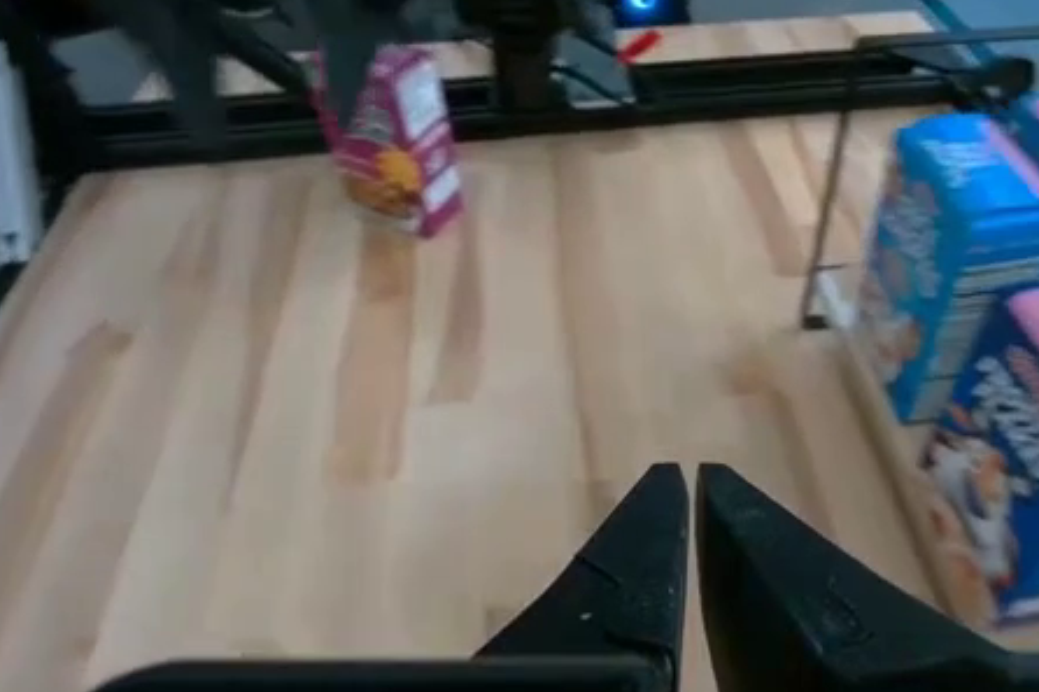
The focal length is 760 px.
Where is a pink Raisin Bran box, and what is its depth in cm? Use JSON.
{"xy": [394, 145], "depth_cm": 48.5}
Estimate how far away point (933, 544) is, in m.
0.33
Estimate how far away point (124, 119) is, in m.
0.62
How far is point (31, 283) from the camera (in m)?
0.51
